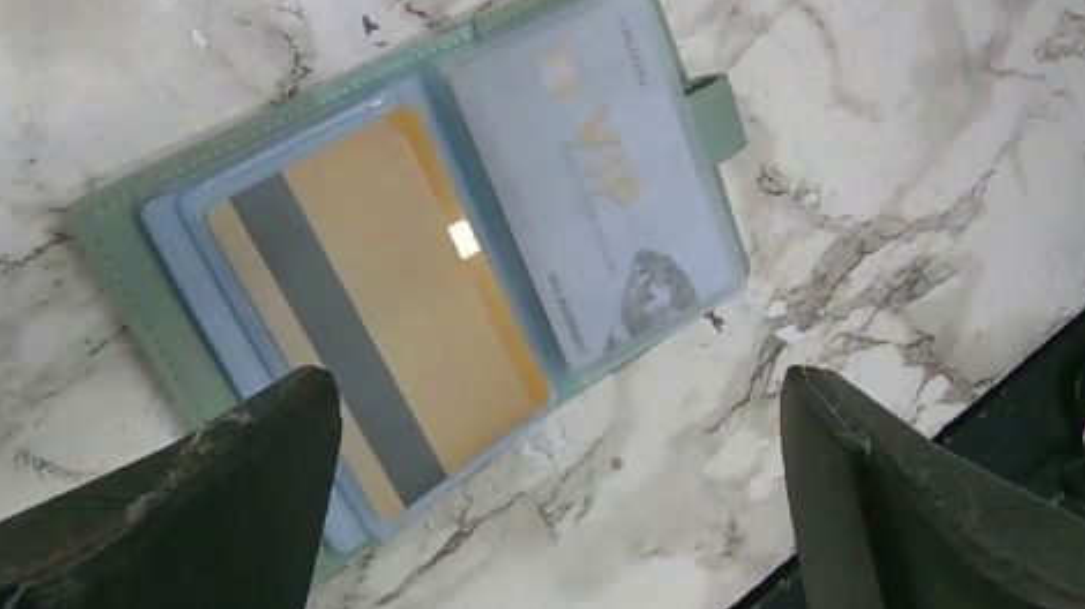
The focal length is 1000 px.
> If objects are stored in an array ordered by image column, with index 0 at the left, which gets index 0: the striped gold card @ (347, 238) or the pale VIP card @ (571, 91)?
The striped gold card.
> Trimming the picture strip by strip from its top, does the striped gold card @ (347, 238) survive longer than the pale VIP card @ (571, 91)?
Yes.
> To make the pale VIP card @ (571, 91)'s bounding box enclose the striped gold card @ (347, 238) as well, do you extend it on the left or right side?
Left.
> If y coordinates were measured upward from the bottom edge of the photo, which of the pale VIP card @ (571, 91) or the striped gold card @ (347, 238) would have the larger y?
The pale VIP card.
